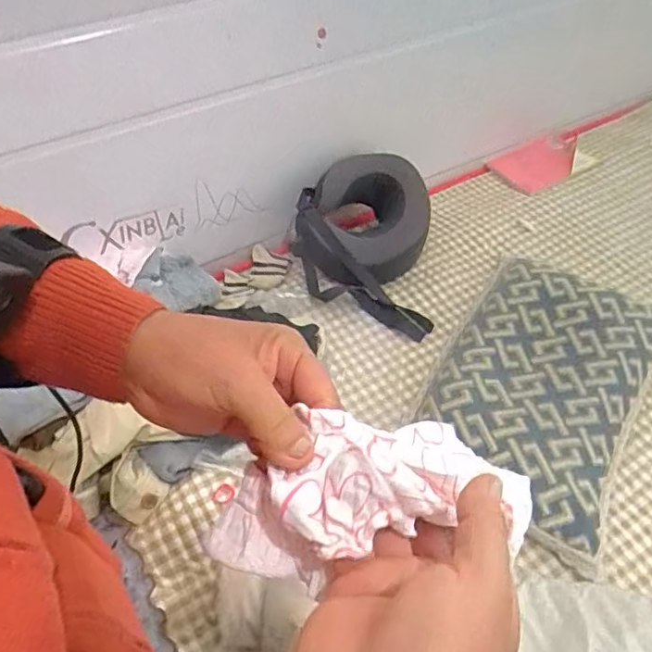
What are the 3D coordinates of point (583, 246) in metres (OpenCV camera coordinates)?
(0.501, -0.154, 1.094)

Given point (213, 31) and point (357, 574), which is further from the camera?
point (213, 31)

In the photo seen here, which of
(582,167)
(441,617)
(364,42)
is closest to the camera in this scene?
(441,617)

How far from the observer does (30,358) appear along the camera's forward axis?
0.30m

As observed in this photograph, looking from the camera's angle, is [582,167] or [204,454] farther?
[582,167]

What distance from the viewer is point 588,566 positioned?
2.269ft

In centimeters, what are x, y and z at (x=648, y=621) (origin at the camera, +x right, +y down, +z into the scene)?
(31.1, 28.5, 55.0)

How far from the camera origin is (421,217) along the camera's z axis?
1.03 m

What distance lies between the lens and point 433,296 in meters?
1.00

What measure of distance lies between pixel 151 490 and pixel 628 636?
0.57 m

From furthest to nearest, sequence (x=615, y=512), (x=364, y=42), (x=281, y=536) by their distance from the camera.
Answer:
(x=364, y=42), (x=615, y=512), (x=281, y=536)

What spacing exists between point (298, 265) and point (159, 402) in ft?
2.48

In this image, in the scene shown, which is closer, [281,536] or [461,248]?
[281,536]

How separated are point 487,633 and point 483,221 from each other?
1021 millimetres

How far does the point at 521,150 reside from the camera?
1341 millimetres

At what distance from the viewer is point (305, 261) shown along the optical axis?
1.02m

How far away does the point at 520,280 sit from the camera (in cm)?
94.6

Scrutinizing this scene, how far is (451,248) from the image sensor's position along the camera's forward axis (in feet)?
3.59

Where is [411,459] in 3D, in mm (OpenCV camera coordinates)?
(41, 63, 271)

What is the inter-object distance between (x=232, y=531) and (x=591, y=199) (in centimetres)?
111.1

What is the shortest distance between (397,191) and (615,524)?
63.1 cm

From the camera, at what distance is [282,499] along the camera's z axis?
0.26m

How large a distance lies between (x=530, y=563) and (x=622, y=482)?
19.0 centimetres
